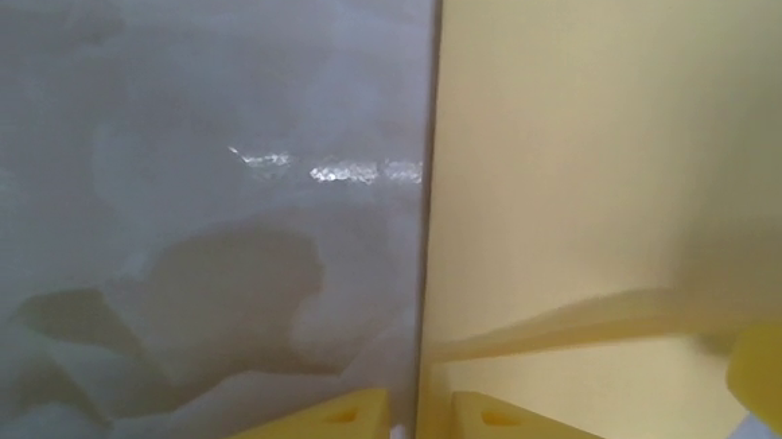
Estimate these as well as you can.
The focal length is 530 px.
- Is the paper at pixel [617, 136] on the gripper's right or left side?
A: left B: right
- B
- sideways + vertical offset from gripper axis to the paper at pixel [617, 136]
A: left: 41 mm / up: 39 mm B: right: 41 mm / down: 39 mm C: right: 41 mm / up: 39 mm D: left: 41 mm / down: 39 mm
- C
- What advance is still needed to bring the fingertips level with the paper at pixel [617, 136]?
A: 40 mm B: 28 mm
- A
